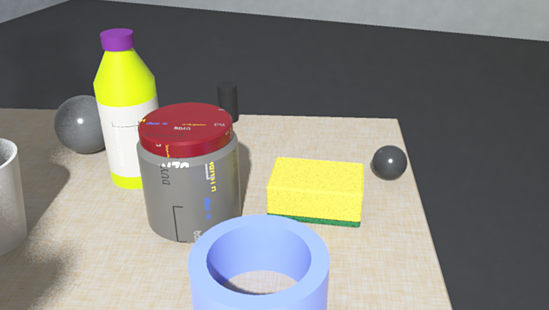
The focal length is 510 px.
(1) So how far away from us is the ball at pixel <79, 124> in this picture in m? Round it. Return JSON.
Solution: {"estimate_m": 0.56}
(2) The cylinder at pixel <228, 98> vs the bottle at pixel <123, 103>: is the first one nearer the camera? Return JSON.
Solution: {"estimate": false}
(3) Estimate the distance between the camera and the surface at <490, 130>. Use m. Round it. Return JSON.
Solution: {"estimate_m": 2.22}
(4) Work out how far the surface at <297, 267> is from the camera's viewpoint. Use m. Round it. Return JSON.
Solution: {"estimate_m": 0.41}
